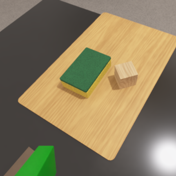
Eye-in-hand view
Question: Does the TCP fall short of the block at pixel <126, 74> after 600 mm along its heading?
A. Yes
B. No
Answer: B.

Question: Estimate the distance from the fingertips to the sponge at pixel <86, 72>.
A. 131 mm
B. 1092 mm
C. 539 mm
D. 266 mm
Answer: D.

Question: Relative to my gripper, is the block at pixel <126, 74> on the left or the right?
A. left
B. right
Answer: B.

